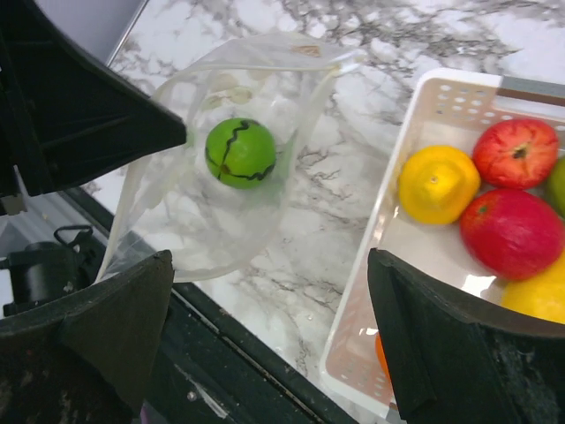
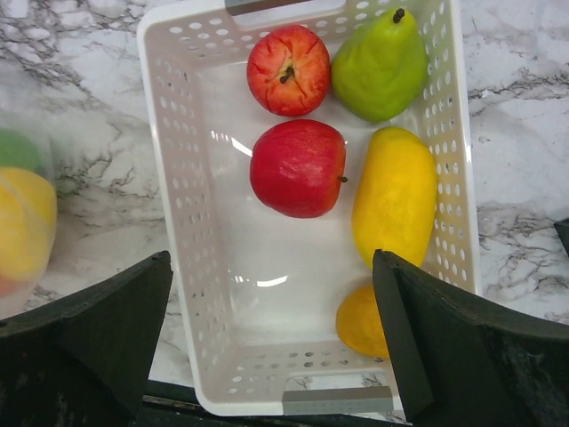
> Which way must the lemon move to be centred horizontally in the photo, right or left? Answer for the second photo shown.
right
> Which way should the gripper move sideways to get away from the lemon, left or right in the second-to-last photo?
left
